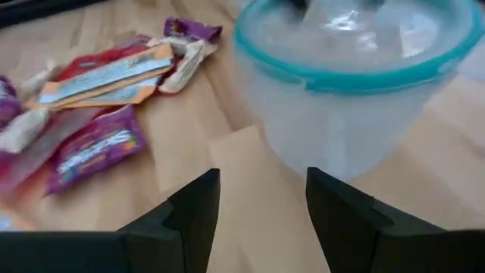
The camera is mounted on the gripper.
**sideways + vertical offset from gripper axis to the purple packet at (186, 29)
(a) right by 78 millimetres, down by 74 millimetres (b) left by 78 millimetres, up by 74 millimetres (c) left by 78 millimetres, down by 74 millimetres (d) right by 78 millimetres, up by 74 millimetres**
b

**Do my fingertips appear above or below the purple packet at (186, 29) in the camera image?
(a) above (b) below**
b

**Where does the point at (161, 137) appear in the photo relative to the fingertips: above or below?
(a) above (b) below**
a

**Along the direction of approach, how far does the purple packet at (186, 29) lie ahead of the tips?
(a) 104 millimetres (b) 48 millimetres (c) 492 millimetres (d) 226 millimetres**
d

